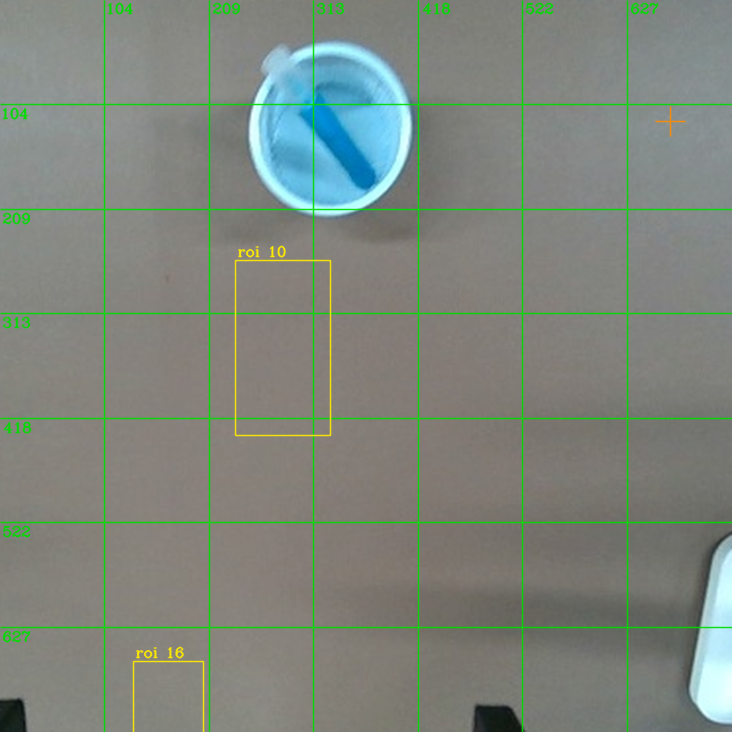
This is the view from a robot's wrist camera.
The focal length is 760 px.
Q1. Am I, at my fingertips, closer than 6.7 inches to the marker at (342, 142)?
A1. No.

